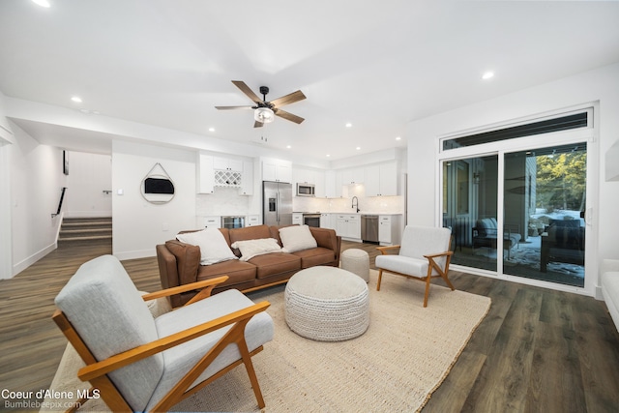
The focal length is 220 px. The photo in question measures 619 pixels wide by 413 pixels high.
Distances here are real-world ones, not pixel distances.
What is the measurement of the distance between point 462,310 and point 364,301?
125 cm

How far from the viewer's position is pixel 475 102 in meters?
3.36

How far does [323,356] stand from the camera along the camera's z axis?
1.62 m

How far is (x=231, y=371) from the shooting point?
4.91 ft

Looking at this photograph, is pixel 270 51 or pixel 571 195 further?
pixel 571 195

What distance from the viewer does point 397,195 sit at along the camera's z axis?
6.21m

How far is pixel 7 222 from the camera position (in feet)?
10.6

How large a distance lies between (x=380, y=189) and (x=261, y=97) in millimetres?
4396

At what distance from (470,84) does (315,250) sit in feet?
10.1

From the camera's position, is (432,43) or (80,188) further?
(80,188)

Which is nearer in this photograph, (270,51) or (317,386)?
(317,386)

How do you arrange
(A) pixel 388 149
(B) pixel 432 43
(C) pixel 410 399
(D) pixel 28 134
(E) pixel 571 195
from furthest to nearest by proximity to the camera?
(A) pixel 388 149 → (D) pixel 28 134 → (E) pixel 571 195 → (B) pixel 432 43 → (C) pixel 410 399

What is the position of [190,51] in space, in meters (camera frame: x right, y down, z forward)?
(-1.24, -1.61, 2.26)

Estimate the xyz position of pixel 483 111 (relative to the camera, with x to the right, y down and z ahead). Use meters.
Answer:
(2.65, -1.44, 3.32)

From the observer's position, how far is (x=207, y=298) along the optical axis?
1.62 meters

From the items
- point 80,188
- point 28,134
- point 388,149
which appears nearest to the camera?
point 28,134

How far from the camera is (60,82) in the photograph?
2840 mm

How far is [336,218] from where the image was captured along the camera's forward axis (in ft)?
23.9

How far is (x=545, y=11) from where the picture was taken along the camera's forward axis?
1.80m

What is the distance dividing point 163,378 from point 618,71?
491cm

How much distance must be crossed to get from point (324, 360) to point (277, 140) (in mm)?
4747

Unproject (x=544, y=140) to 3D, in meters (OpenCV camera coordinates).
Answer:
(3.16, -0.89, 2.94)

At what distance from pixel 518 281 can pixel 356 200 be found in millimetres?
4637
